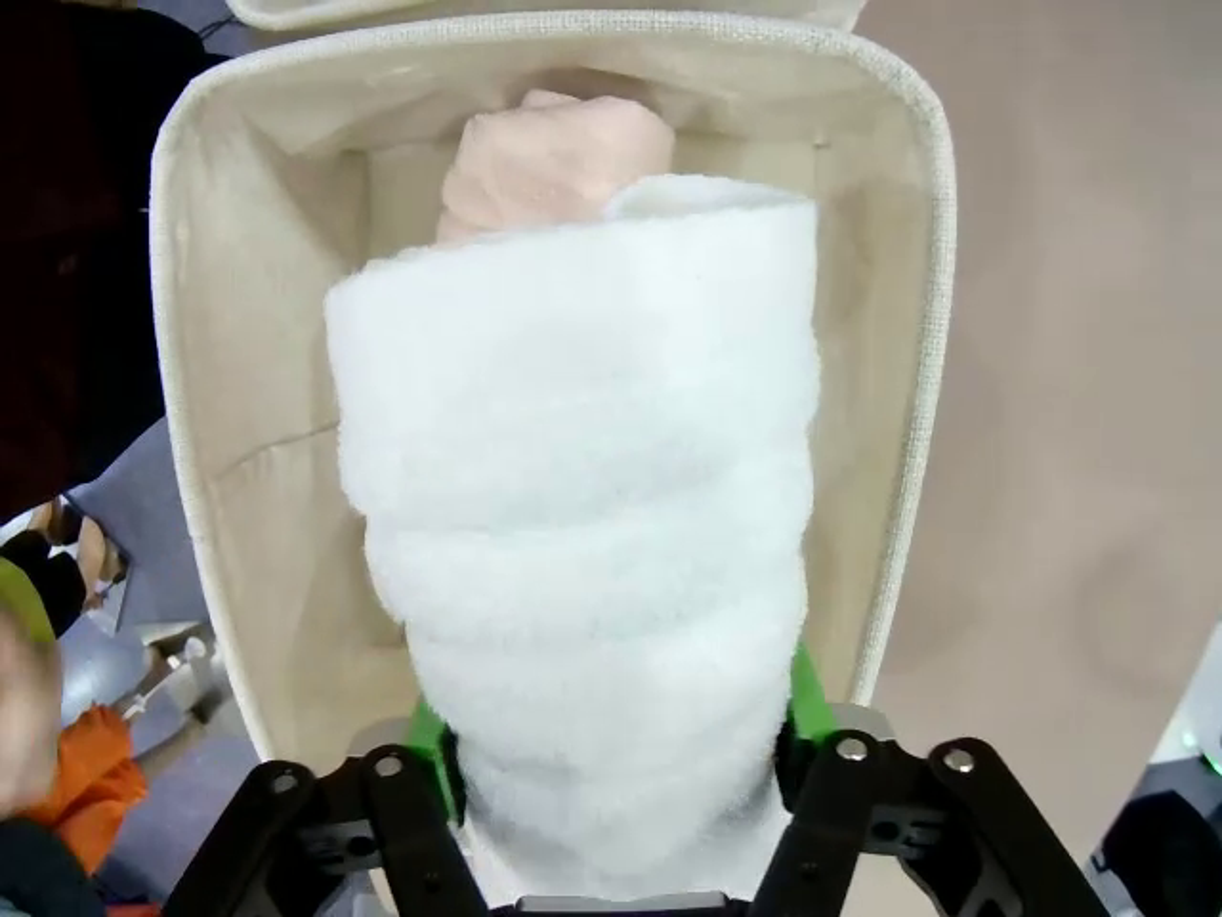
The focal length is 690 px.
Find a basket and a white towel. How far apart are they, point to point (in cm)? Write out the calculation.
Basket: pixel (902, 383), depth ≈ 16.8 cm
White towel: pixel (594, 574), depth ≈ 8.8 cm
Offset in the image plane ≈ 8.5 cm
Depth offset = 16.8 - 8.8 = 8.0 cm
Total distance = √(offset in the image plane² + depth offset²) = √(8.5² + 8.0²) = 11.7 cm
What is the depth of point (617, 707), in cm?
9.5
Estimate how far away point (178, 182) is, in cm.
16.0
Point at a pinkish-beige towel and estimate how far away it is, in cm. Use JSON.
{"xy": [545, 165], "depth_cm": 20.7}
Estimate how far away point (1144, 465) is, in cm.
29.5
